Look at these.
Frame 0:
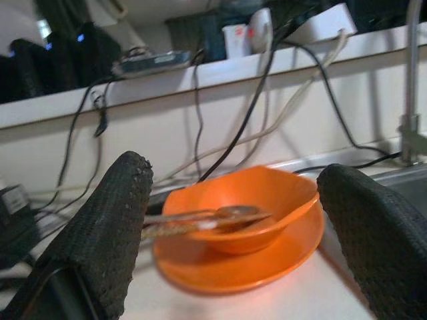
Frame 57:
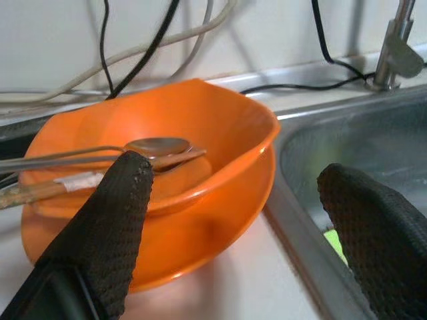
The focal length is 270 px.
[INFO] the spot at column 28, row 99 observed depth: 0.320 metres
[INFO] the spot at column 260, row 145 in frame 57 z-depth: 0.168 metres
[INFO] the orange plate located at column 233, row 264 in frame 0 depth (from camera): 0.294 metres
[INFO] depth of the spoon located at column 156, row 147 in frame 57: 0.251 metres
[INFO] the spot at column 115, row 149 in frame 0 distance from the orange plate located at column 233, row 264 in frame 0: 0.307 metres
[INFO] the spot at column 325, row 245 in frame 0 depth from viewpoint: 0.304 metres
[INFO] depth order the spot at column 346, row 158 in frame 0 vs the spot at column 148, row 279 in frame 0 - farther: The spot at column 346, row 158 in frame 0
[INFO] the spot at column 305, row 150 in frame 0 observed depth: 0.515 metres
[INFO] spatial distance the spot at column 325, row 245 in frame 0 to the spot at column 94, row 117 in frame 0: 0.420 metres
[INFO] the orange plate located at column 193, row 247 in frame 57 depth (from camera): 0.175 metres
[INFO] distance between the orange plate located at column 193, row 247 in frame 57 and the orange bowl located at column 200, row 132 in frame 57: 0.127 metres
